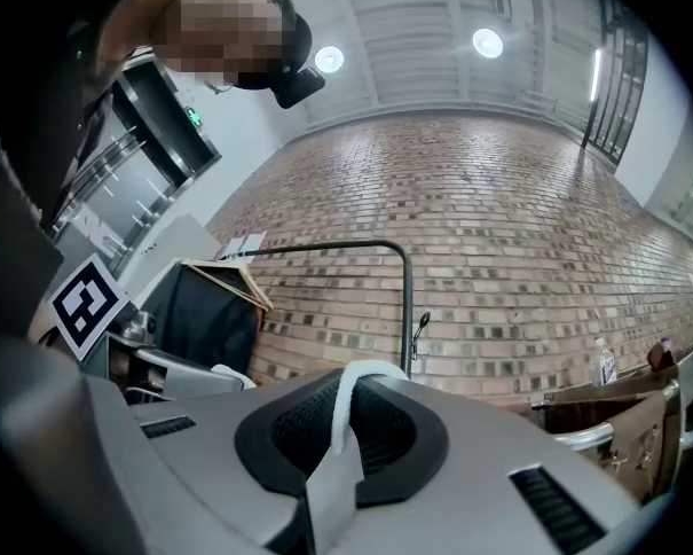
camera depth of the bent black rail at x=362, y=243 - 22.8 in
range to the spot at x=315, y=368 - 23.4 in
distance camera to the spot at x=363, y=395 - 3.3 in
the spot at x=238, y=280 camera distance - 29.0 in
